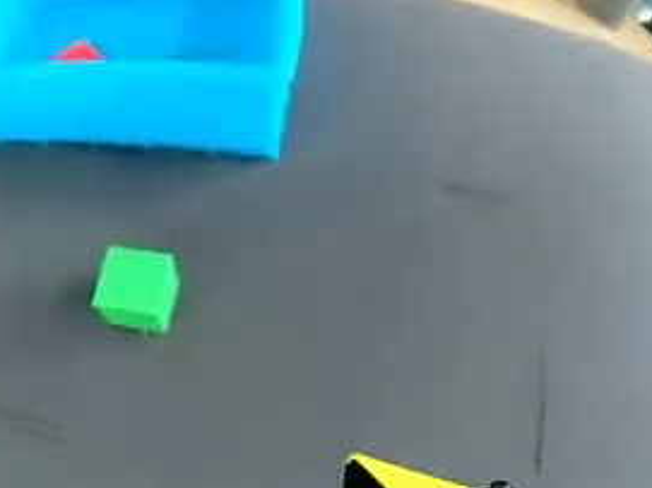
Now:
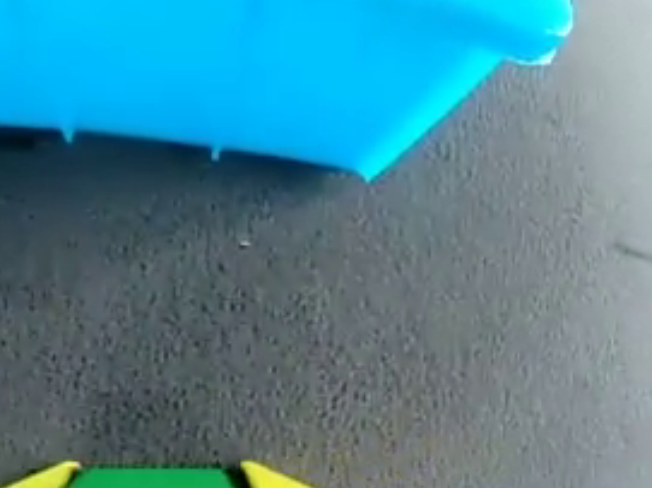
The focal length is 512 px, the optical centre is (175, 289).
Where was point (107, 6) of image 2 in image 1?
[159, 93]
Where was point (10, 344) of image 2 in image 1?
[121, 226]
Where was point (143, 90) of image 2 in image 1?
[176, 124]
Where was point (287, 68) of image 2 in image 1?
[220, 110]
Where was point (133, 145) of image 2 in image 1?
[177, 152]
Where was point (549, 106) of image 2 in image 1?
[397, 120]
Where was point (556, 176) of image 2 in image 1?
[396, 154]
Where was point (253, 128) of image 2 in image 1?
[221, 139]
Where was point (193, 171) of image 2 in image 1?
[201, 161]
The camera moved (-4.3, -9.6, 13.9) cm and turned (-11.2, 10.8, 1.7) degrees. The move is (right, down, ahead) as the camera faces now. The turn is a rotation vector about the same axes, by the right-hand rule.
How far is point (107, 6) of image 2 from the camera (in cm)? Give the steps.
Same point in image 1: (159, 93)
Lens distortion: too large to triangulate
Depth by eye ≈ 6.6 cm
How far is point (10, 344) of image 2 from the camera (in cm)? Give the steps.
Same point in image 1: (121, 226)
Lens distortion: too large to triangulate
Depth by eye ≈ 11.0 cm
